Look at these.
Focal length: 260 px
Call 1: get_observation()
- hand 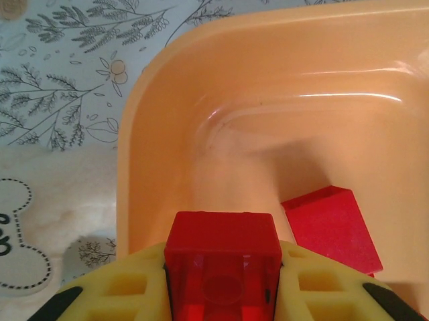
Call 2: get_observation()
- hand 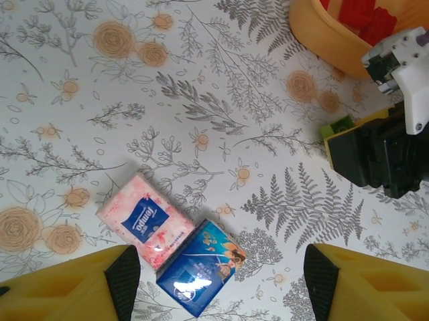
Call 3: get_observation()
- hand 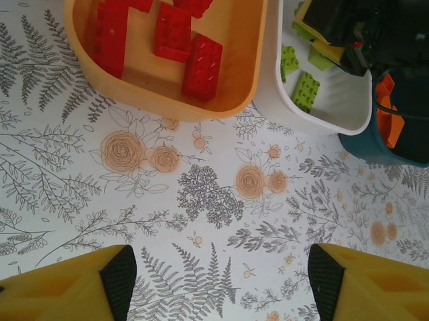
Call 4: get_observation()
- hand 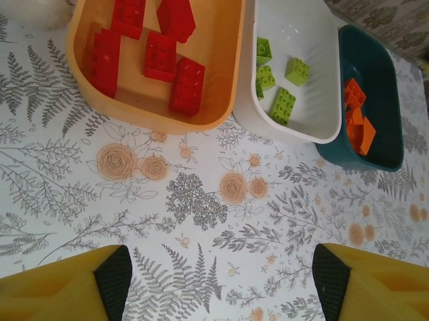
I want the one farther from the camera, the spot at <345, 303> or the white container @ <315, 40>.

the white container @ <315, 40>

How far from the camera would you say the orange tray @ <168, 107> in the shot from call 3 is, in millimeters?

216 millimeters

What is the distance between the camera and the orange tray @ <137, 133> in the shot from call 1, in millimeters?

109 millimeters

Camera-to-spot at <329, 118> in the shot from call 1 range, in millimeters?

144 millimeters

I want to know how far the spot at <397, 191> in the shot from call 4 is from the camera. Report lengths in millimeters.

540 millimeters

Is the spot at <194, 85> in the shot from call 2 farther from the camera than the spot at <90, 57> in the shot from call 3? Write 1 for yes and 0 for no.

1

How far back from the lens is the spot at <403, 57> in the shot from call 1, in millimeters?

111 millimeters

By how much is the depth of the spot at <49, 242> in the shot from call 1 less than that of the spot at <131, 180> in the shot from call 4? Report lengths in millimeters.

100 millimeters

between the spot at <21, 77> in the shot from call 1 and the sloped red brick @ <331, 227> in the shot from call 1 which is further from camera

the spot at <21, 77> in the shot from call 1

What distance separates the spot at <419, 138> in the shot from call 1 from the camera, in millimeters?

135 millimeters

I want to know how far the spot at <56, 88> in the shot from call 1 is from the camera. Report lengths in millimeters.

183 millimeters

